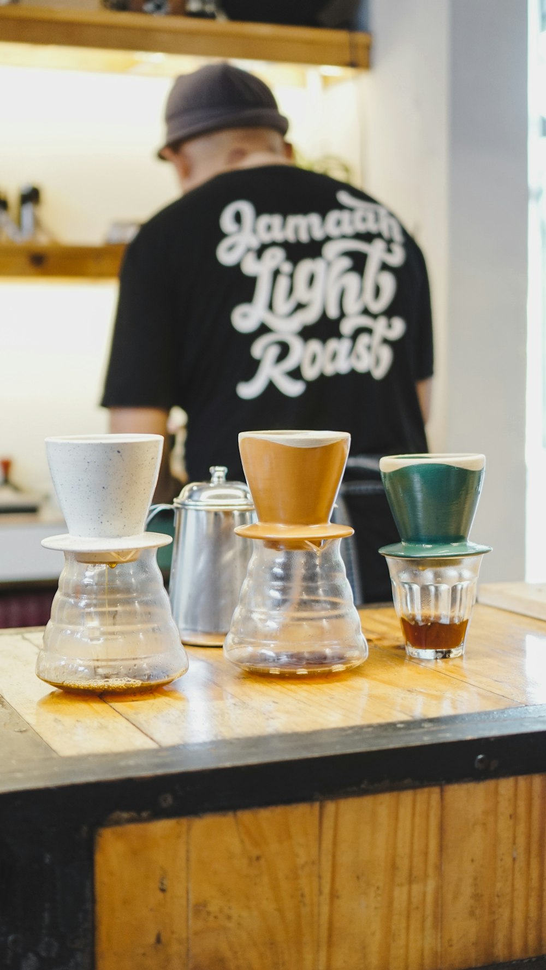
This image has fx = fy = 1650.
Prompt: The second glass carafe seen at (296, 612) width? (Unit: m) Format: JSON
Response: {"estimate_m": 0.11}

Prompt: Depth to the white ceramic pour-over dripper seen at (105, 490), please. (Unit: m) Format: JSON
Response: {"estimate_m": 1.29}

Prompt: Can you tell how far the stainless steel kettle seen at (208, 557) is from the camera? (Unit: m) Format: JSON
Response: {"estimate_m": 1.49}

Prompt: From this photo, how wide is the white ceramic pour-over dripper seen at (105, 490)? (Unit: m) Format: JSON
Response: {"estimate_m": 0.09}

Prompt: How far does the camera sit from the second glass carafe seen at (296, 612)? (Unit: m) Format: JSON
Response: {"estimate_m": 1.34}

